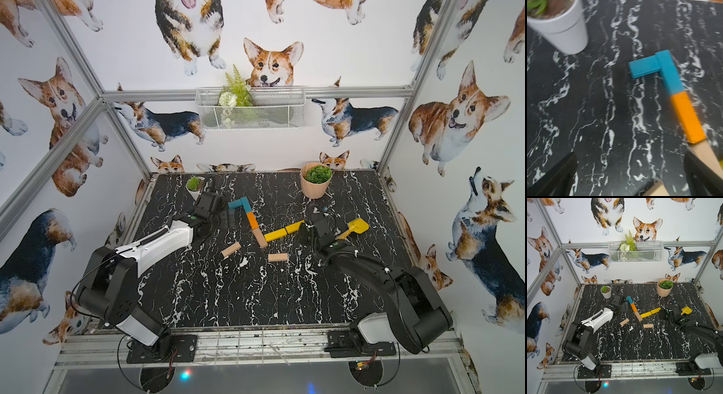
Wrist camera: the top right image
Relative to the gripper's fingertips, the teal neck bar near [670, 72] is positioned 7.8 cm right, 2.7 cm up and 15.0 cm forward.
